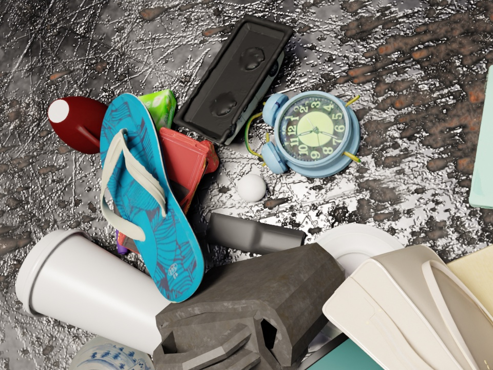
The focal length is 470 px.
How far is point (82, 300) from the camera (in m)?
0.58
